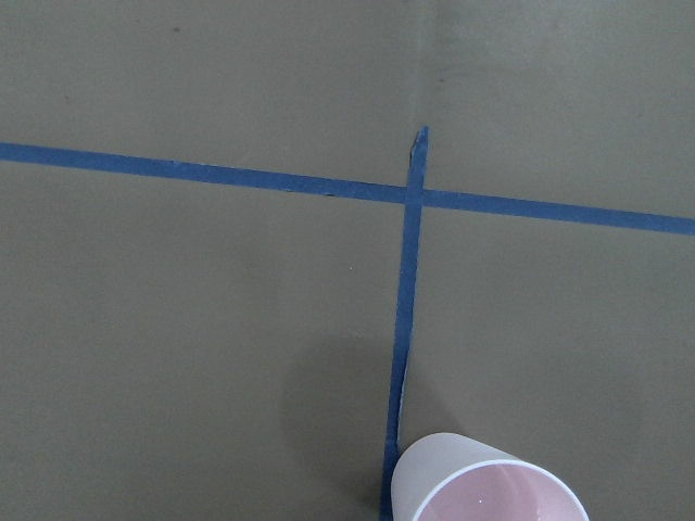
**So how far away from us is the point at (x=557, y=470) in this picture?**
Estimated at 28.5 cm.

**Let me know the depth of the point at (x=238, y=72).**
It's about 28.6 cm away.

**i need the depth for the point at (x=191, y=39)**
Maybe 28.5 cm.

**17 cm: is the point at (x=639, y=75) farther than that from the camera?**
Yes

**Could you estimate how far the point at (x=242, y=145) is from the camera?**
Depth: 28.3 cm.

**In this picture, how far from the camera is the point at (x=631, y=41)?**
The point at (x=631, y=41) sits about 30.9 cm away.

